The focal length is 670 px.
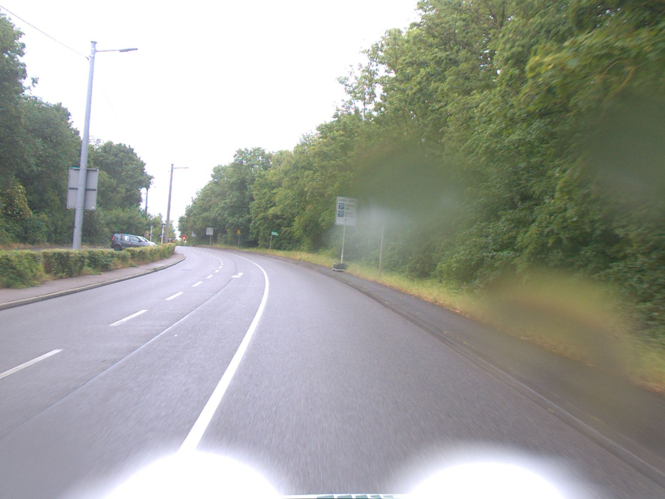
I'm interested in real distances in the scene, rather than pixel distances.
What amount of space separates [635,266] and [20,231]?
194 ft

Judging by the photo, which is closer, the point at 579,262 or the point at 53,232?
the point at 579,262

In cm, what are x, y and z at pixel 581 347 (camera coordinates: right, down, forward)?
(345, 129, 930)

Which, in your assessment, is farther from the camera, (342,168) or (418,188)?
(342,168)

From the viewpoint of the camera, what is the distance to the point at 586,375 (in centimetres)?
775

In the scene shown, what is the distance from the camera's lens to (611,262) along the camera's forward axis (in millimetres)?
15208

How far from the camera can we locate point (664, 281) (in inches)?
490

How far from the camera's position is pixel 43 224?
64755 millimetres

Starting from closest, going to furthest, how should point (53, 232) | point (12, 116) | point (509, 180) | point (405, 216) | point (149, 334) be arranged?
point (149, 334), point (509, 180), point (405, 216), point (12, 116), point (53, 232)

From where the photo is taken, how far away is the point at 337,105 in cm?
6024

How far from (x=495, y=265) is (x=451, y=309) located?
5245 mm

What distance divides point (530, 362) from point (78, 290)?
15829 mm

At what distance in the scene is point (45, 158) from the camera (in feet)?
226

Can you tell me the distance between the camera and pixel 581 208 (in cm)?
1371

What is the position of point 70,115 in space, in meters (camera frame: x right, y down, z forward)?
(-29.97, -14.56, 76.73)

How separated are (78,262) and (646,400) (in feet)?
75.9

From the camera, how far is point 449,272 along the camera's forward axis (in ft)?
76.8

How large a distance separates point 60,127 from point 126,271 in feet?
146

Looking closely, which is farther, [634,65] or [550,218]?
[550,218]

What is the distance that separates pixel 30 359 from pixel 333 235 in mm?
47396

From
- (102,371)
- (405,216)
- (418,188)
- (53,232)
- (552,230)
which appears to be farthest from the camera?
(53,232)

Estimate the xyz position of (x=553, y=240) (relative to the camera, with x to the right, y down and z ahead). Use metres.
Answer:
(5.40, -0.21, 16.35)

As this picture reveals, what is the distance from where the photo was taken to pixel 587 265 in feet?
53.6
